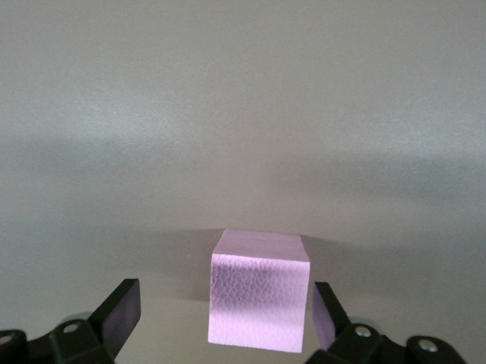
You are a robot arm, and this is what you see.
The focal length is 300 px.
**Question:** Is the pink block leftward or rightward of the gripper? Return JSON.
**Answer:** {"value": "right"}

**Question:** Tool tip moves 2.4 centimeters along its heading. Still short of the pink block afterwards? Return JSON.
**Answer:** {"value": false}

